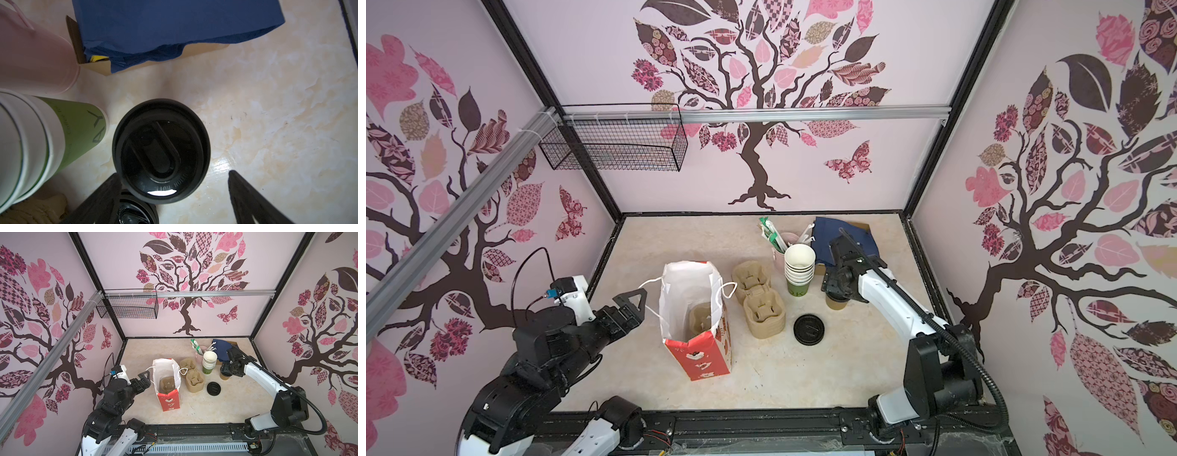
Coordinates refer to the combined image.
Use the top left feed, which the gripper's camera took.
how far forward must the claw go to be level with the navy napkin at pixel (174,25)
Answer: 8.5 centimeters
